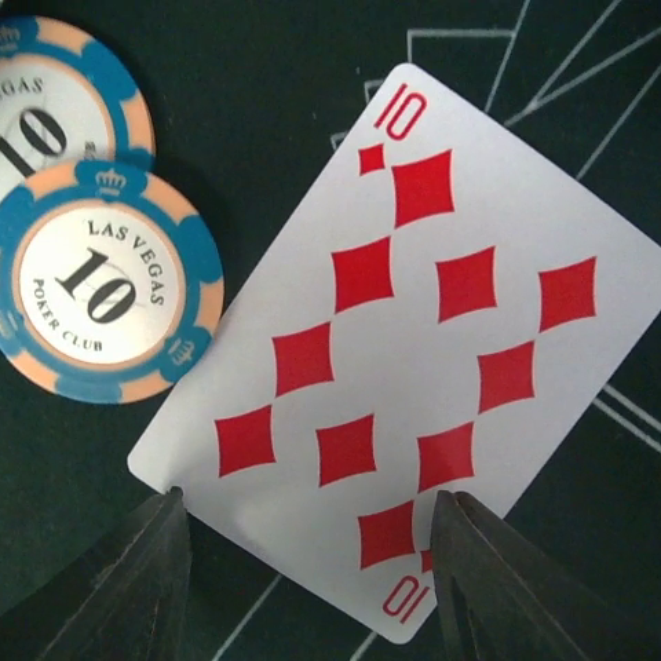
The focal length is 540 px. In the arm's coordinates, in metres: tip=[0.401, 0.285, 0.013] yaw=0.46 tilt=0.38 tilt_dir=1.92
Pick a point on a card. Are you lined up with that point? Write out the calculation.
Card: at (448, 296)
Spot straight below the gripper: (310, 519)
Offset right in the picture ≈ 0.024 m
Offset up in the picture ≈ 0.039 m
Picture right, in the arm's axes = (cos(yaw), sin(yaw)) = (cos(0.46), sin(0.46)) = (0.896, 0.444)
Picture up, in the arm's axes = (-sin(yaw), cos(yaw)) = (-0.444, 0.896)
Move = offset right · picture right + offset up · picture up = 0.024 · (0.896, 0.444) + 0.039 · (-0.444, 0.896) = (0.004, 0.046) m
Target = tip + move = (0.401, 0.285) + (0.004, 0.046) = (0.405, 0.331) m
Length of the move = √(0.004² + 0.046²) = 0.046 m
Lined up (within 0.02 m)? 0.046 ≥ 0.02, so no
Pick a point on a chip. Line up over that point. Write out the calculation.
Chip: at (42, 97)
Spot straight below the gripper: (310, 519)
Offset right in the picture ≈ -0.042 m
Offset up in the picture ≈ 0.072 m
Picture right, in the arm's axes = (cos(yaw), sin(yaw)) = (cos(0.46), sin(0.46)) = (0.896, 0.444)
Picture up, in the arm's axes = (-sin(yaw), cos(yaw)) = (-0.444, 0.896)
Move = offset right · picture right + offset up · picture up = -0.042 · (0.896, 0.444) + 0.072 · (-0.444, 0.896) = (-0.070, 0.046) m
Target = tip + move = (0.401, 0.285) + (-0.070, 0.046) = (0.331, 0.331) m
Length of the move = √((-0.070)² + 0.046²) = 0.084 m
Lined up before moving (within 0.02 m)? 0.084 ≥ 0.02, so no
